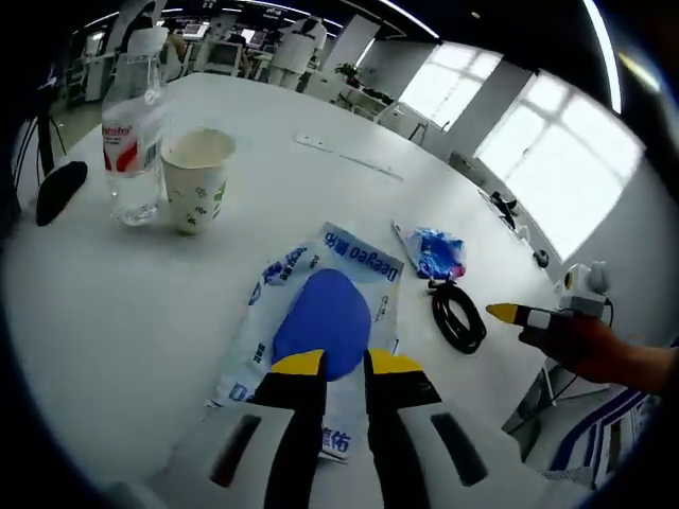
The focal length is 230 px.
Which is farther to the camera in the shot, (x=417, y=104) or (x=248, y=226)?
(x=417, y=104)

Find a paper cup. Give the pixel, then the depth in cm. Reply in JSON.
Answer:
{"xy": [198, 178], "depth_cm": 12.9}

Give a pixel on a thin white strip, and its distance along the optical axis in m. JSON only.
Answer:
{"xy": [350, 159], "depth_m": 0.462}

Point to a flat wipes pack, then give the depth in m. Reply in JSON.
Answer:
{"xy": [361, 255], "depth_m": 0.241}

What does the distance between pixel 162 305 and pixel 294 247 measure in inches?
5.61

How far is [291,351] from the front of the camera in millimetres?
148

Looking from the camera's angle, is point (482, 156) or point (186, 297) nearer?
point (186, 297)

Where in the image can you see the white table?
[106, 308]

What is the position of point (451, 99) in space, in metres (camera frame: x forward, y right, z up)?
(2.717, 1.698, 2.504)

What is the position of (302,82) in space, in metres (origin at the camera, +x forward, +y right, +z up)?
(2.355, -0.601, 2.324)

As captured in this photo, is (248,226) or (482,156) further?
(482,156)

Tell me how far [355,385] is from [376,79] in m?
6.212

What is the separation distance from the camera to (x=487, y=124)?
2164mm

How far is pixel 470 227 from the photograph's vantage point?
23.46 inches

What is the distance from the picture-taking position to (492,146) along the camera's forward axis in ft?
7.176

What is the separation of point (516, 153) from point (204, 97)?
294.2 centimetres

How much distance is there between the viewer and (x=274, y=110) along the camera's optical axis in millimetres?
481

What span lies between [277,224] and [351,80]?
371.4 cm

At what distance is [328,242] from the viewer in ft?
0.785

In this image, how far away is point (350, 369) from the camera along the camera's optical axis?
0.529ft

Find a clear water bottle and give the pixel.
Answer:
(133, 138)

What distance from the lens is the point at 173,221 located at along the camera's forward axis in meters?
0.160

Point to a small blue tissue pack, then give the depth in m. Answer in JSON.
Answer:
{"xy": [437, 252], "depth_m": 0.348}
